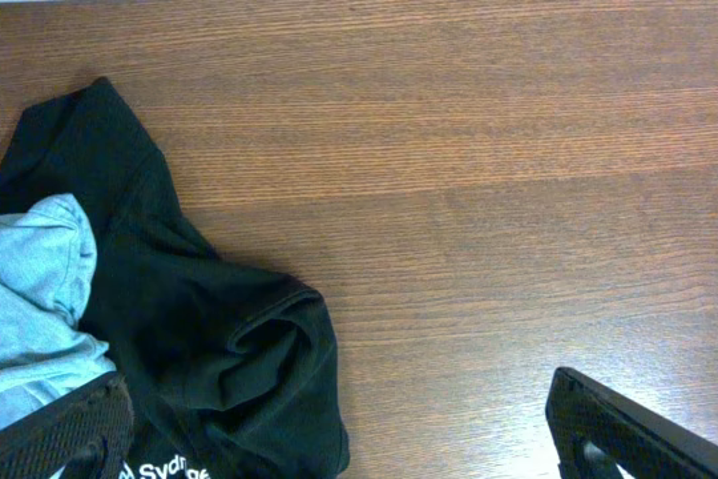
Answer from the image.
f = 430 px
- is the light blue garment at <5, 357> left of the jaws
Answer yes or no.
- Yes.
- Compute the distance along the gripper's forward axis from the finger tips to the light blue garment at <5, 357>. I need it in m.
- About 0.11 meters.
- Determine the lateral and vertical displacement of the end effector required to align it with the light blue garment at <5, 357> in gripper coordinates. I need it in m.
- Left by 0.19 meters, down by 0.09 meters.
